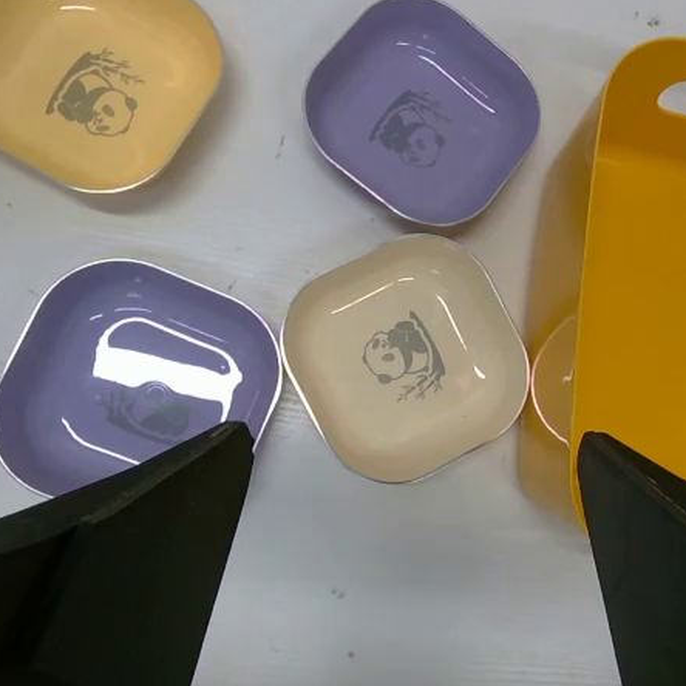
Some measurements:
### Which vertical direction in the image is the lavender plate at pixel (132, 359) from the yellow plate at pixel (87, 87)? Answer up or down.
down

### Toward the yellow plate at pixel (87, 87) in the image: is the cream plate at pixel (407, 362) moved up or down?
up

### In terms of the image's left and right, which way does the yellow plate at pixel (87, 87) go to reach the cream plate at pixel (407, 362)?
right

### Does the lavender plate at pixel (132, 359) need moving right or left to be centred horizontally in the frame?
right

